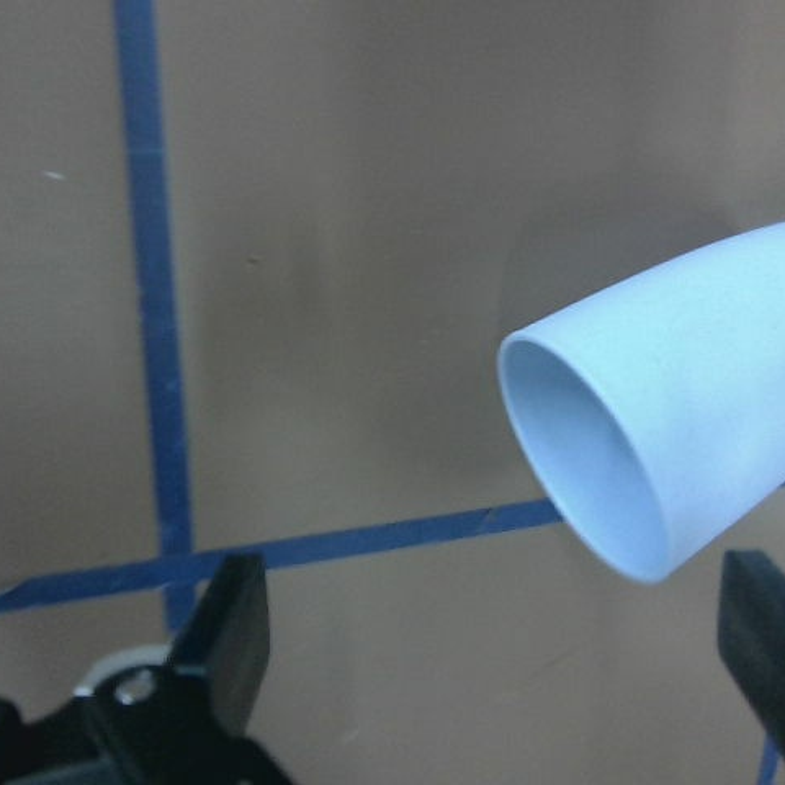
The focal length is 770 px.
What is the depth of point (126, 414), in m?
0.20
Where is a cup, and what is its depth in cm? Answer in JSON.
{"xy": [669, 399], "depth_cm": 17.8}
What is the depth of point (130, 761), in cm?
8.5
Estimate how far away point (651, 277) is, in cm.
20.6
